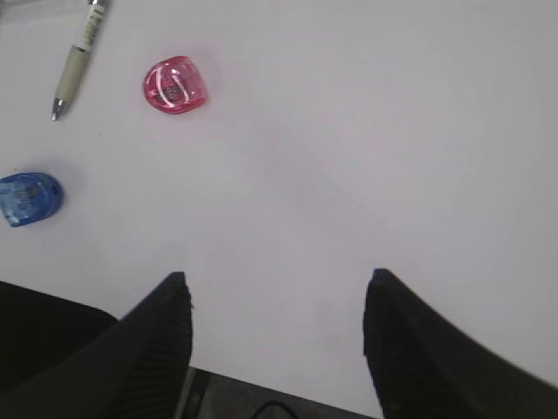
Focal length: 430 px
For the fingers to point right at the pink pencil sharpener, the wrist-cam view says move up.
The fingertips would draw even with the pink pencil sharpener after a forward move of 21cm.
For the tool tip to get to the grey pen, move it 14cm to the left, 3cm up and 22cm forward.
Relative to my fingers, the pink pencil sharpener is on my left.
